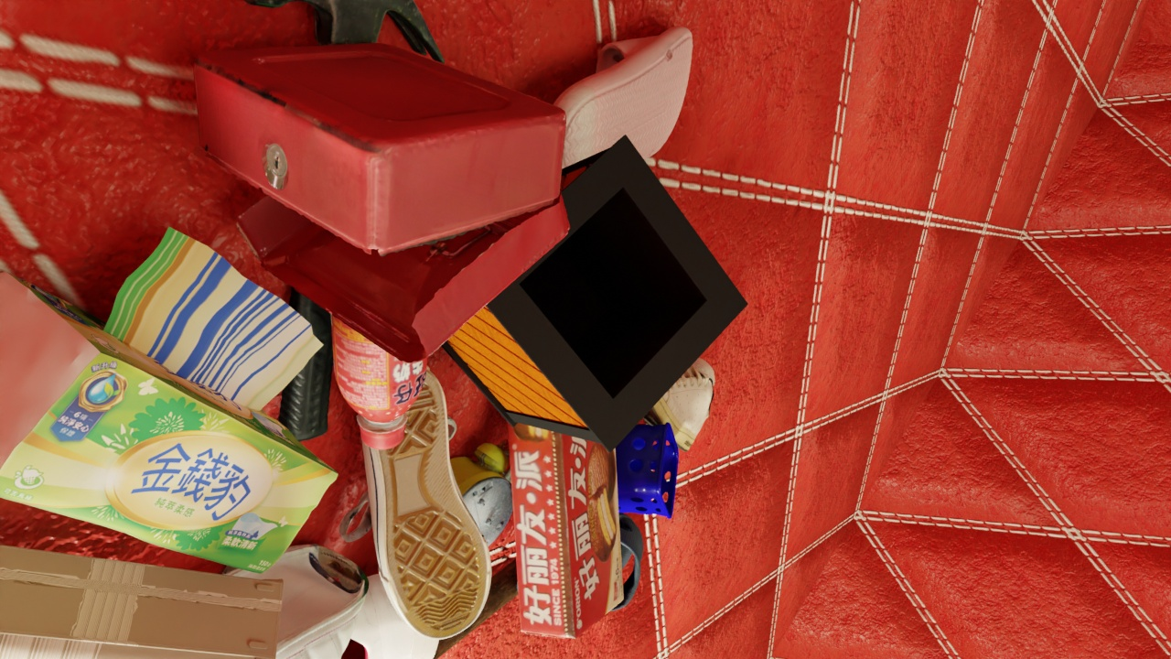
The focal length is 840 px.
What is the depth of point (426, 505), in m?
0.64
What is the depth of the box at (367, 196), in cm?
43.1
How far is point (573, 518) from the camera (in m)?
0.78
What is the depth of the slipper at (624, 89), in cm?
69.8
